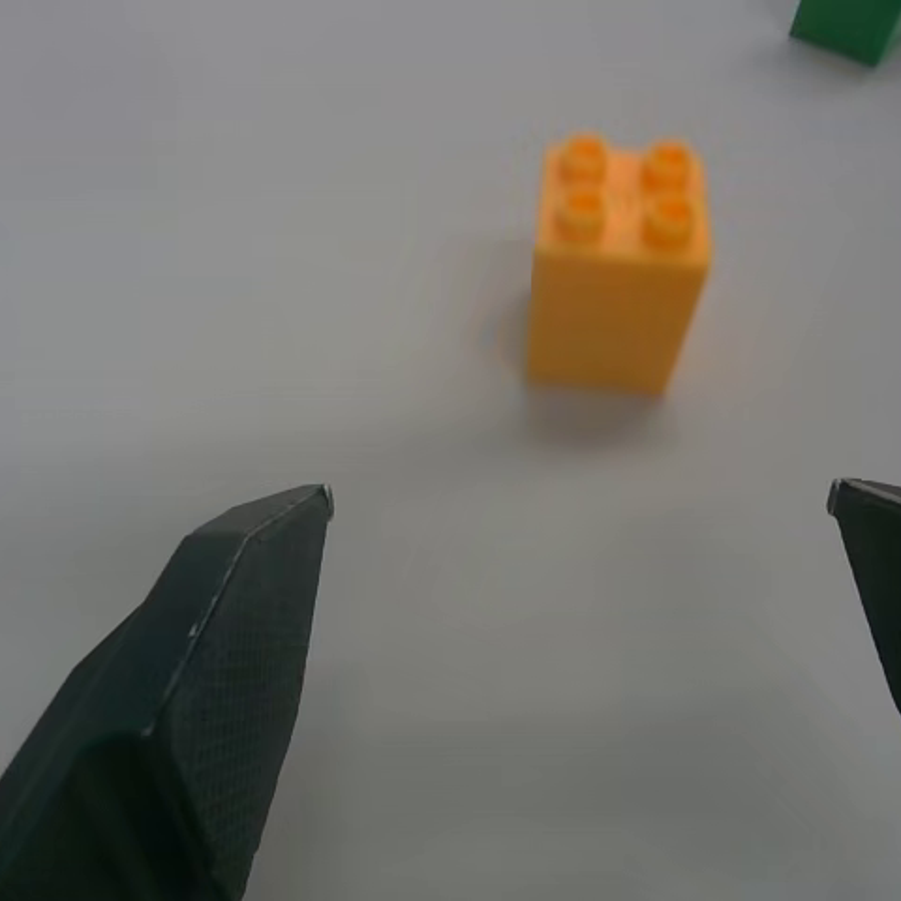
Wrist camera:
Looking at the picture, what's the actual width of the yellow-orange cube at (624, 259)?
About 3.1cm.
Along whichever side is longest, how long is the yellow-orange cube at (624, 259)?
About 4.8cm.
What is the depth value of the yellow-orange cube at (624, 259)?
About 13.4cm.
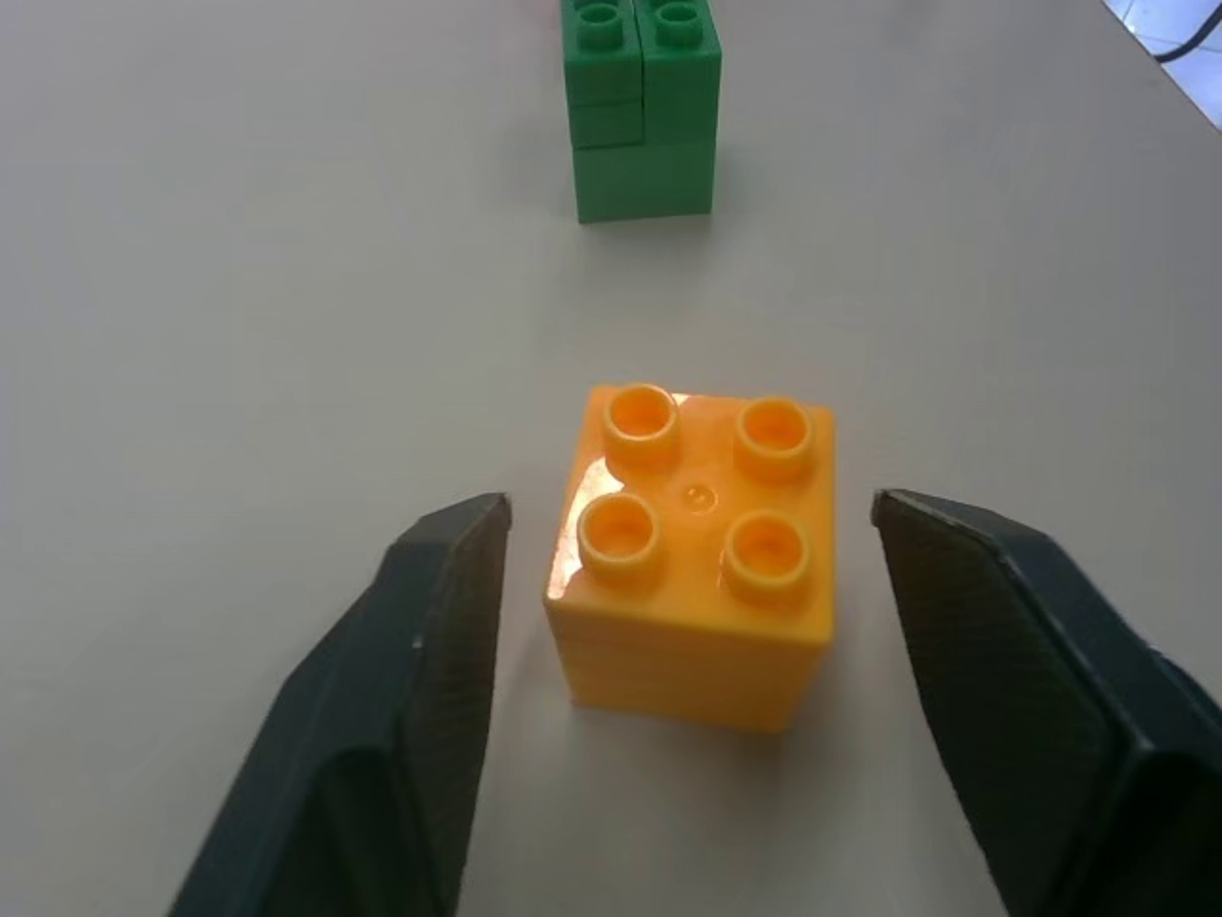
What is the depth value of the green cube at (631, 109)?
About 15.0cm.
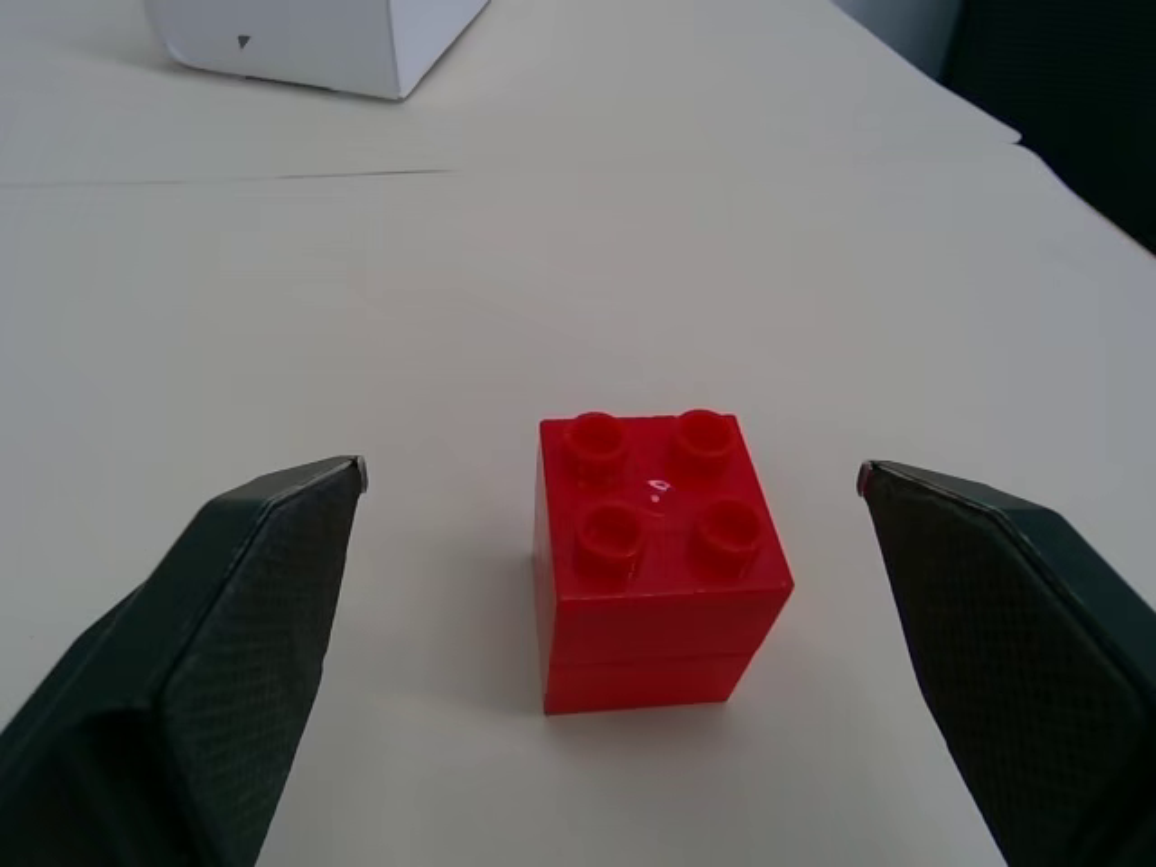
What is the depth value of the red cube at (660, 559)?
About 10.0cm.
